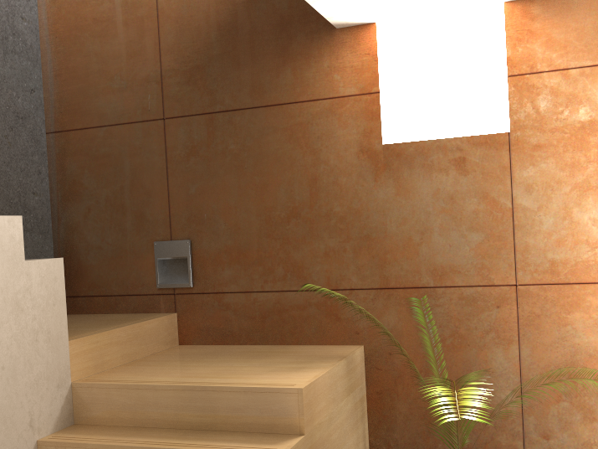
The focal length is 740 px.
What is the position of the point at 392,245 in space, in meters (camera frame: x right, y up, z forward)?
(0.46, -0.10, 3.70)

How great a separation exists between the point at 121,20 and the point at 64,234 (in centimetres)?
127

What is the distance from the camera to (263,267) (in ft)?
12.9

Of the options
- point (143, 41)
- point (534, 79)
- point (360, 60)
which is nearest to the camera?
point (534, 79)

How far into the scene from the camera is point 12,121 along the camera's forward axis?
4073 millimetres

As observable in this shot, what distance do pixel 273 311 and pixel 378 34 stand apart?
1505 mm

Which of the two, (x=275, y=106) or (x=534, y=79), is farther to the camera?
(x=275, y=106)

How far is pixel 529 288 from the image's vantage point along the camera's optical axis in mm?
3505

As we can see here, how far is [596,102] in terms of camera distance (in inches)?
134

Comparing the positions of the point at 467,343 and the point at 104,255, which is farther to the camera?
the point at 104,255

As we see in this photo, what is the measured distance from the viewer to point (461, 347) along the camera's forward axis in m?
3.60

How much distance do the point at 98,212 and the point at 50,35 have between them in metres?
1.08

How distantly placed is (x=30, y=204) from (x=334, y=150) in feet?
5.80

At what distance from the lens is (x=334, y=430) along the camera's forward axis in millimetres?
3174

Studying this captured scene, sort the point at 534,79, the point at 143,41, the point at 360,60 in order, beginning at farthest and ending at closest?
the point at 143,41 > the point at 360,60 > the point at 534,79

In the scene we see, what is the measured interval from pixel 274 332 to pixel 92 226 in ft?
4.12

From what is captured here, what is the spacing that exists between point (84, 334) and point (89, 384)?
0.99 ft

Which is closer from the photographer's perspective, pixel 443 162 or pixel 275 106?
pixel 443 162

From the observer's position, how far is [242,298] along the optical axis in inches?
156

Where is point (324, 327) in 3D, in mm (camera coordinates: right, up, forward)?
(129, -533, 3818)

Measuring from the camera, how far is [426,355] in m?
3.66

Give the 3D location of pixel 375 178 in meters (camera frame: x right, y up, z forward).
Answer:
(0.38, 0.23, 3.73)

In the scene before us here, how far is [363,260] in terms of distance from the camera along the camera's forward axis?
375cm
